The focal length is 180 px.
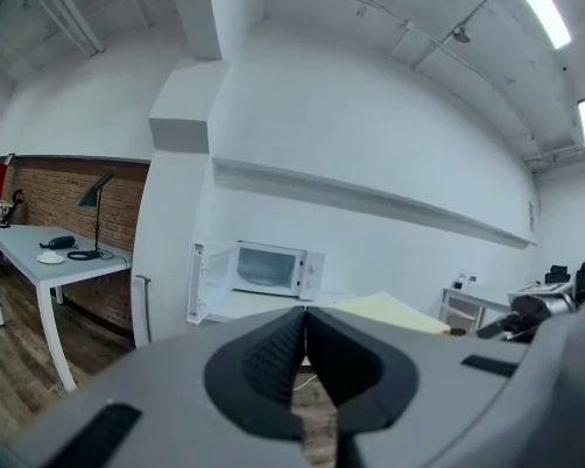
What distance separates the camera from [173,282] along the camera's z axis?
36.52 inches

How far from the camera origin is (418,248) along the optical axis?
4.328 feet

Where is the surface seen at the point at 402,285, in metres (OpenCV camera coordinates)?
(0.920, 0.454, 1.300)

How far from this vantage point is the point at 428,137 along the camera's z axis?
1149mm

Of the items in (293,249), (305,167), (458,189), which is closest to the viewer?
(293,249)

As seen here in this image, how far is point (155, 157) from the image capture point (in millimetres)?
920

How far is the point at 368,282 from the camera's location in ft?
4.149

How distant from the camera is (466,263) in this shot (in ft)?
4.586

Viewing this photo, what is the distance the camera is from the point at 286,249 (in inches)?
33.80

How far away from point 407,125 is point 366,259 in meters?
1.177

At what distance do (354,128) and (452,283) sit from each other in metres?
1.783

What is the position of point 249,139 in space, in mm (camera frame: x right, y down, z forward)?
(-276, -591, 1005)

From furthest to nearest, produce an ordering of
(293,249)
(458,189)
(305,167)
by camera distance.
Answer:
(458,189) → (305,167) → (293,249)

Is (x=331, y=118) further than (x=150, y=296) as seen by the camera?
Yes

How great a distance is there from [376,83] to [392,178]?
35.54 inches

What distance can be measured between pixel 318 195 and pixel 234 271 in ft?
2.493

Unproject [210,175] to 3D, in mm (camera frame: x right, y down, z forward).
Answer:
(-526, -366, 1037)

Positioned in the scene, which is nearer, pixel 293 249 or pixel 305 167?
pixel 293 249

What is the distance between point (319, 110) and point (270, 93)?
0.364 metres

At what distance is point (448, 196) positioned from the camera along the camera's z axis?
1.170 meters

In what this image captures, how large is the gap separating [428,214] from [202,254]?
173.7 centimetres

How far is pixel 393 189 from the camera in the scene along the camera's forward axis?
3.636ft
